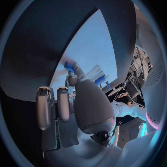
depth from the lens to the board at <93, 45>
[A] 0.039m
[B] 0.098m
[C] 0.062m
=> B
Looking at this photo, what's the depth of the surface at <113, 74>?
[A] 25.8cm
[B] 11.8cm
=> A
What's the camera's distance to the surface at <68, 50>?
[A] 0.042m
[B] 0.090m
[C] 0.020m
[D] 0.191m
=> B
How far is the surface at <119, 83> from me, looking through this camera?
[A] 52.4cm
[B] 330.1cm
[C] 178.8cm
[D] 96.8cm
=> A
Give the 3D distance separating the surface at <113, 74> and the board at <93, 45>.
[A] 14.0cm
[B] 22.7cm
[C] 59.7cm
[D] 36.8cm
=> B
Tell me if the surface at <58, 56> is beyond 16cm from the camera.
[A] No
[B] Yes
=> A
